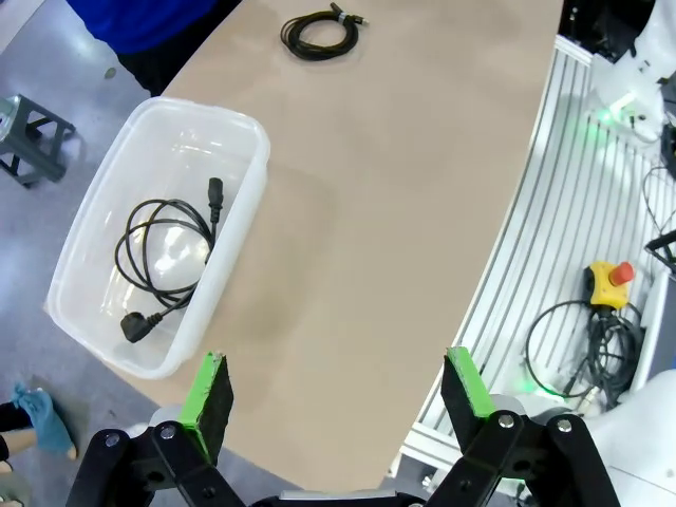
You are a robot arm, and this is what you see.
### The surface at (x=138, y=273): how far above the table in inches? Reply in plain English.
It's 1.3 inches up.

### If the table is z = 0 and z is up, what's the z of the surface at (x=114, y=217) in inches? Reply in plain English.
It's 2.1 inches up.

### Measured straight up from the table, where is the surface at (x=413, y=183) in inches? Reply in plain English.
Its height is 0.0 inches.

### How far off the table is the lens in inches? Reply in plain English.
It's 19.8 inches up.

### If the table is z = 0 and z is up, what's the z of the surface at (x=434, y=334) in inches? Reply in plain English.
It's 0.0 inches up.

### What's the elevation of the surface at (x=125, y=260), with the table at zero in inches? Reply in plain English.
It's 0.7 inches up.

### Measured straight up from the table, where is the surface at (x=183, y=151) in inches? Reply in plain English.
Its height is 0.6 inches.

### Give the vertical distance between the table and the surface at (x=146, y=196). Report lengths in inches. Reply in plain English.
Its height is 0.8 inches.

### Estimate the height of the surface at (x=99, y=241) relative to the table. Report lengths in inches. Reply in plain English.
It's 2.6 inches up.

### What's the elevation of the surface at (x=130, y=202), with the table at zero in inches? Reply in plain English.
It's 1.5 inches up.

